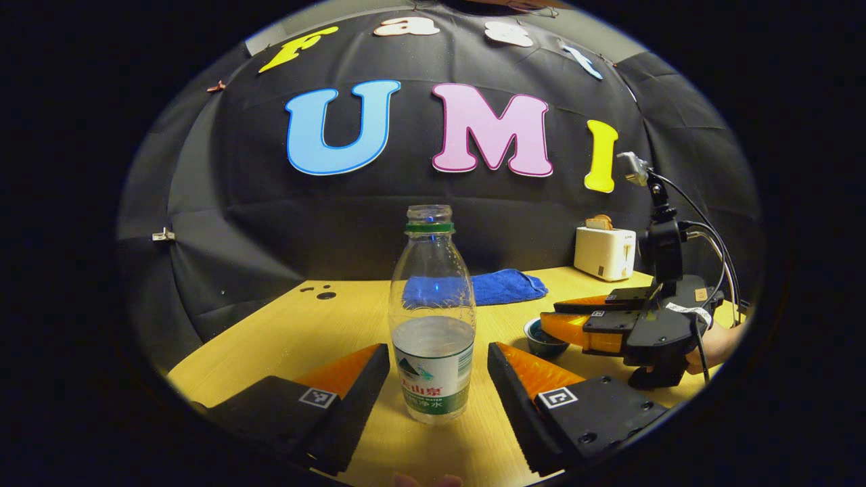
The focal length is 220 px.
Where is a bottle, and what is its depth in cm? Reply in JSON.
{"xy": [431, 299], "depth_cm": 12.8}
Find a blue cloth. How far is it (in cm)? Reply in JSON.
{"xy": [506, 286], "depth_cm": 52.3}
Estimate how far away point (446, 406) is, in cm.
13.4
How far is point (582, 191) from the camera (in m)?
0.63
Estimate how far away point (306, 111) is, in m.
0.42
